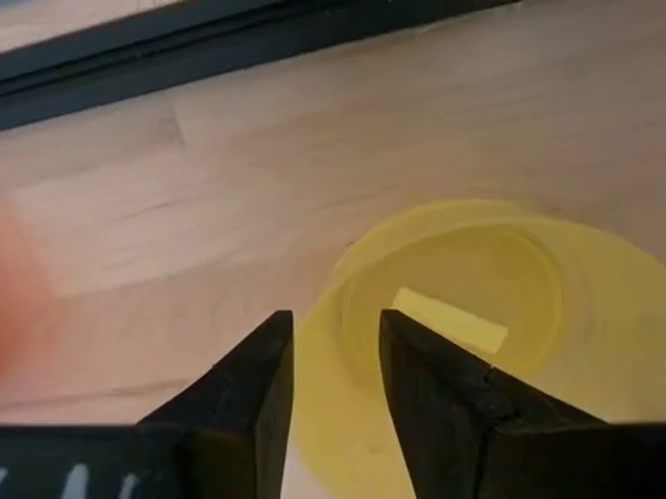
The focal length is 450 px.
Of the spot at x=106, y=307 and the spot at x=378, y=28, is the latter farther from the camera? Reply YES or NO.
NO

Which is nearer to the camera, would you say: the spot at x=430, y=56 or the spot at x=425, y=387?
It's the spot at x=425, y=387.

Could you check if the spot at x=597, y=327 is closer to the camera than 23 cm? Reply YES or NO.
YES

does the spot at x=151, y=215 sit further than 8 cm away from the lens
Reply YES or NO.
YES

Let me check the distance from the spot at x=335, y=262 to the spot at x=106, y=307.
The distance is about 9.0 cm.

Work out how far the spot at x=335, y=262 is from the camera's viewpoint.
It's 15.9 cm away.

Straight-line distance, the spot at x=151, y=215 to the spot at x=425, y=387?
Around 11.3 cm, point to point.

